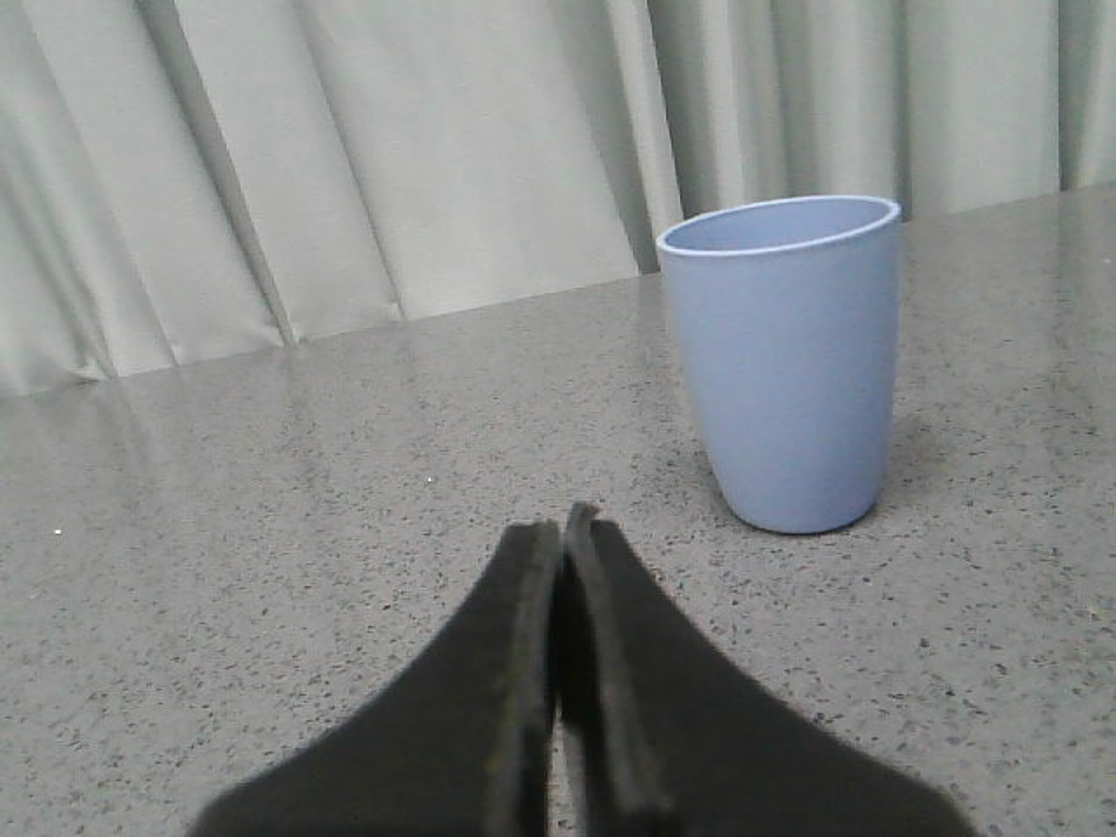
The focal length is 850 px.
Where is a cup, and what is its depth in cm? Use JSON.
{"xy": [780, 286], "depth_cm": 25.2}
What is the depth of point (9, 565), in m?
0.390
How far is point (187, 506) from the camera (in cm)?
41.7
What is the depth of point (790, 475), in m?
0.285
